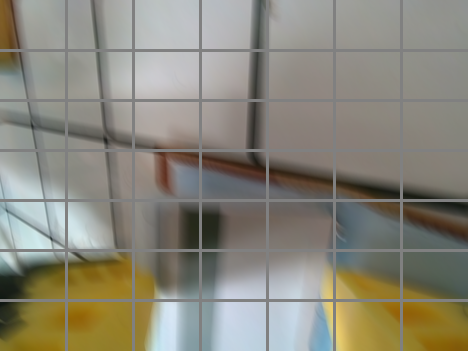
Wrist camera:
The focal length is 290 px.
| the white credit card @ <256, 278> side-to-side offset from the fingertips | 0.2 inches right |
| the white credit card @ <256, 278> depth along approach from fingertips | 0.2 inches |
